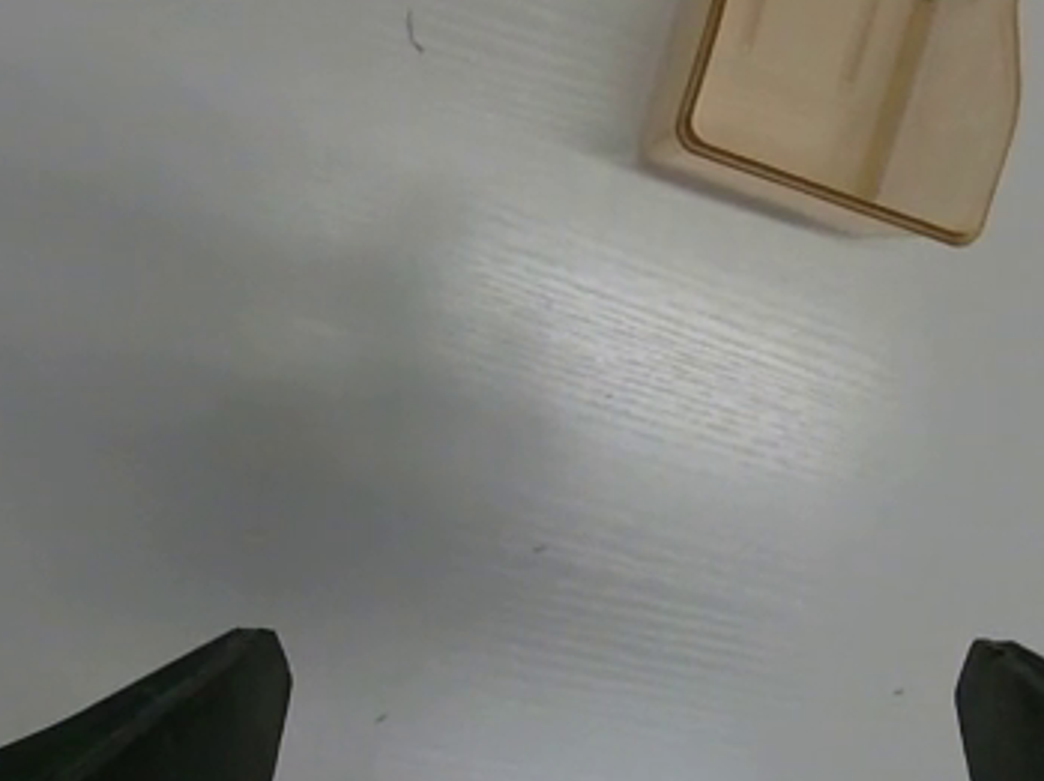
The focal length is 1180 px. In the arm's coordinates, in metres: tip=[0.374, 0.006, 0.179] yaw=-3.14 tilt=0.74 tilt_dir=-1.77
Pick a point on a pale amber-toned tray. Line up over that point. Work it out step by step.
Pale amber-toned tray: at (842, 64)
Going straight down, the gripper lands at: (496, 481)
Offset right in the picture ≈ 0.101 m
Offset up in the picture ≈ 0.118 m
Picture right, in the arm's axes = (cos(yaw), sin(yaw)) = (cos(-3.14), sin(-3.14)) = (-1.000, -0.002)
Picture up, in the arm's axes = (-sin(yaw), cos(yaw)) = (0.002, -1.000)
Move = offset right * picture right + offset up * picture up = 0.101 * (-1.000, -0.002) + 0.118 * (0.002, -1.000) = (-0.101, -0.118) m
Goal = tip + move = (0.374, 0.006) + (-0.101, -0.118) = (0.273, -0.112) m
Distance to move = sqrt((-0.101)^2 + (-0.118)^2) = 0.155 m
Lined up before moving (within 0.02 m)? 0.155 >= 0.02, so no
